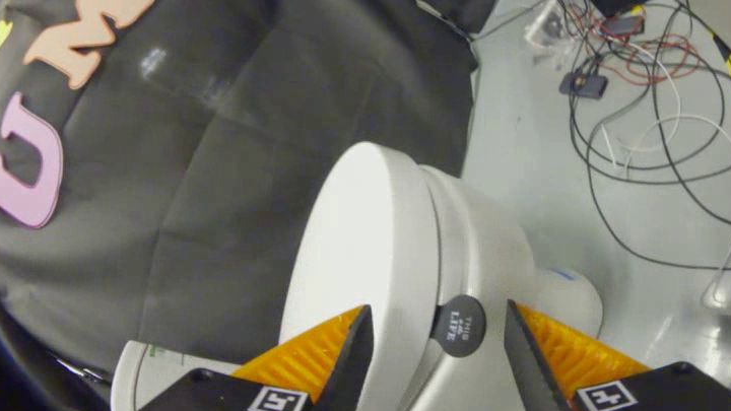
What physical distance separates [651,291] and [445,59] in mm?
970

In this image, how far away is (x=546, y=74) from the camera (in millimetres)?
615

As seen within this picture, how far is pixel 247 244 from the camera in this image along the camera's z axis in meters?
0.720

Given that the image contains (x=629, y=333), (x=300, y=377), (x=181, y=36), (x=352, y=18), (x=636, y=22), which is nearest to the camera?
(x=300, y=377)

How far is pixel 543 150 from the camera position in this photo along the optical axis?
567 millimetres

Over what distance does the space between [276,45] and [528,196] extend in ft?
2.429

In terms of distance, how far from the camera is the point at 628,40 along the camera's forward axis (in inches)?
15.31

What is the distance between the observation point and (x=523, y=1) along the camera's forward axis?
0.810 metres

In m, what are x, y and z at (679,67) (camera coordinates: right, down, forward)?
(0.461, -0.240, 0.288)

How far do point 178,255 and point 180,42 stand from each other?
57.0 centimetres

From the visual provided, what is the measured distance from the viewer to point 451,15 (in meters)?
1.026

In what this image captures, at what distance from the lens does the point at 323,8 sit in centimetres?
80.5

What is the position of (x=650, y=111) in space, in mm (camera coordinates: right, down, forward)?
(424, -163, 347)

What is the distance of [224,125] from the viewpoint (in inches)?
27.75

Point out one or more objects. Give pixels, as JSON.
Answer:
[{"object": "raised toilet lid", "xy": [359, 230]}]

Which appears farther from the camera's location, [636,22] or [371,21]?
[371,21]

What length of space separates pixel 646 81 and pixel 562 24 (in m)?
0.355

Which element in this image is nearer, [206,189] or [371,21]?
[206,189]
